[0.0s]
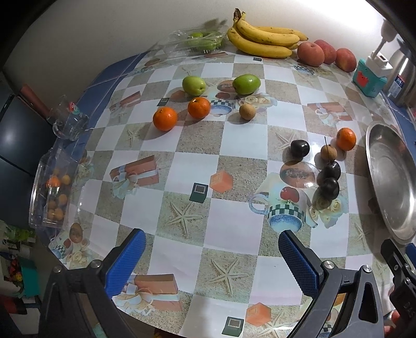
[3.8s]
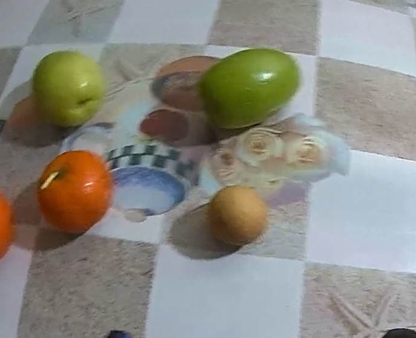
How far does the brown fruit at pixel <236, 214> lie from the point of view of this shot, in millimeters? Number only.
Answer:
147
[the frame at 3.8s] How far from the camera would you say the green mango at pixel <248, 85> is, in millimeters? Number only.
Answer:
165
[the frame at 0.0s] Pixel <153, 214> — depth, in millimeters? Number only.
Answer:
203
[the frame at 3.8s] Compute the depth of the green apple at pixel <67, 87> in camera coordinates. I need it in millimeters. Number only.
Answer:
174
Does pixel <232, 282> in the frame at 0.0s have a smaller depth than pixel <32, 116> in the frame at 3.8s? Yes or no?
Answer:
yes
